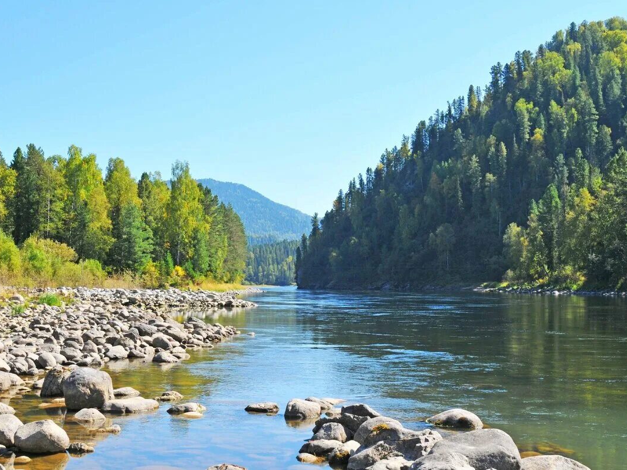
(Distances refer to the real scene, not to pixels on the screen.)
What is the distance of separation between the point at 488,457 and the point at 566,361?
1541 centimetres

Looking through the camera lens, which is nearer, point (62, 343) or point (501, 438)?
point (501, 438)

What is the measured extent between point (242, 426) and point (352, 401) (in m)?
3.85

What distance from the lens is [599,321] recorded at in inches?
1658

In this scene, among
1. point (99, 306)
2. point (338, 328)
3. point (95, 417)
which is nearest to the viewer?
point (95, 417)

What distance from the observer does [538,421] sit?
49.1 ft

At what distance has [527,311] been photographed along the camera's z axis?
5509 centimetres

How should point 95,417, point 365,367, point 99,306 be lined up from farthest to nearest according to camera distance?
point 99,306 > point 365,367 > point 95,417

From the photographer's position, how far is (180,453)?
40.4 ft

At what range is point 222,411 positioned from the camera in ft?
52.4

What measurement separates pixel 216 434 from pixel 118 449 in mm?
2059

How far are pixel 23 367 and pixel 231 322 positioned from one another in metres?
23.3

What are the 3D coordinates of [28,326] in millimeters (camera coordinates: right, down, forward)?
(-13601, 4387, 32087)

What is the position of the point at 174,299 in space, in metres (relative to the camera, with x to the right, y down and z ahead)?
(-13.63, 6.38, 66.10)

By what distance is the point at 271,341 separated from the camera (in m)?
32.1

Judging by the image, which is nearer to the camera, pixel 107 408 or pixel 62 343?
pixel 107 408

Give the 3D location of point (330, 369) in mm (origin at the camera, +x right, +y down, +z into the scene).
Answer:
(589, 4625, 23074)

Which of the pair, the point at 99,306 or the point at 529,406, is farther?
the point at 99,306

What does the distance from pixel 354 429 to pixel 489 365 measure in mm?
11718

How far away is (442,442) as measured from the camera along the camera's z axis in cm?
1089

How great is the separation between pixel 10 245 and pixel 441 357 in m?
48.6

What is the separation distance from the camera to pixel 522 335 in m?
34.0

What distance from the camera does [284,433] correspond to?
14.1 meters
